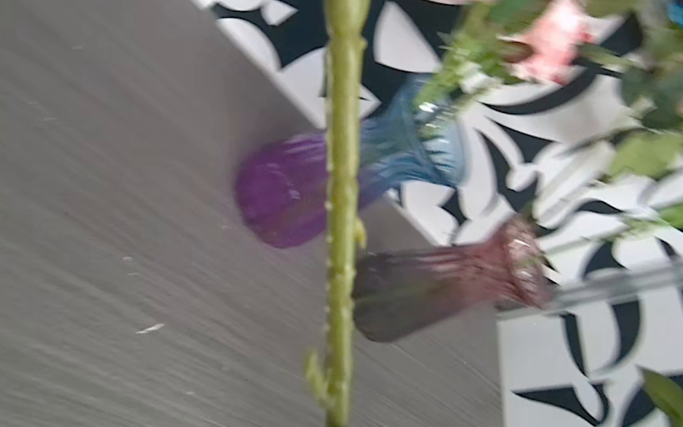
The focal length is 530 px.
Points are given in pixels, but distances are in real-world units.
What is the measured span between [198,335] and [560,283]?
2.501 feet

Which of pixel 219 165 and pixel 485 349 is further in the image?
pixel 485 349

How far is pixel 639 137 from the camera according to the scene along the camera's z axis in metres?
0.553

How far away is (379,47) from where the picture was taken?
0.662 m

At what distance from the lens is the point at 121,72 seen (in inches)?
18.93

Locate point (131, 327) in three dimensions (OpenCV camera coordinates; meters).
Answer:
(-0.167, 0.082, 0.428)

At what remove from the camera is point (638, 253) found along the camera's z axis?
36.38 inches

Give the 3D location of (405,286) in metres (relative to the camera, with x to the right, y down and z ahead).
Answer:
(0.074, 0.075, 0.628)

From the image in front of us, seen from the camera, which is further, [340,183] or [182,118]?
[182,118]

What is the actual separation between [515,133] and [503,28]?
408mm

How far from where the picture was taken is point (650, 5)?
543 mm

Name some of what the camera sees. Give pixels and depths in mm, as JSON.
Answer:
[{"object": "dark mauve vase", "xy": [448, 277], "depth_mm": 601}, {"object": "blue-purple vase", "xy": [290, 196], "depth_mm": 529}]

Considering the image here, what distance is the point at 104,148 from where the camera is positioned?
17.57 inches

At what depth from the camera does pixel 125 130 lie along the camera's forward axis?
47.0 centimetres

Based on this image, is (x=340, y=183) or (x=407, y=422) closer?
(x=340, y=183)

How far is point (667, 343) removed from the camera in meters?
0.895

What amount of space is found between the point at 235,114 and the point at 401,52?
226mm

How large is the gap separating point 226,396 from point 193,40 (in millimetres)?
345
